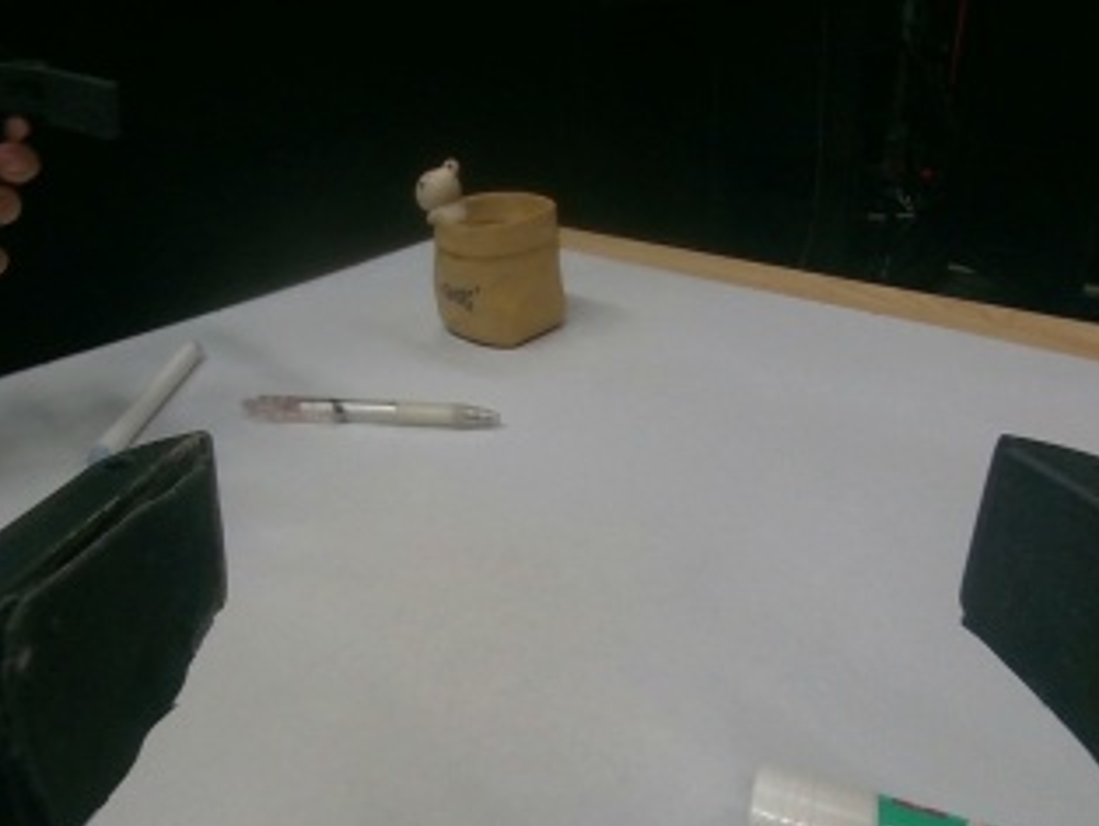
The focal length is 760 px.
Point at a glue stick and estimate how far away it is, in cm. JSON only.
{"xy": [820, 803], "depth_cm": 16.4}
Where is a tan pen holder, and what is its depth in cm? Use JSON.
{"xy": [495, 271], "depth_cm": 44.3}
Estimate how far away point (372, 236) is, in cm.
127.2
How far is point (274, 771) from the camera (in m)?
0.22
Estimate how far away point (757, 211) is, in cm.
160.9
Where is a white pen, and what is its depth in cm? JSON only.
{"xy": [274, 407], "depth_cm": 41.7}
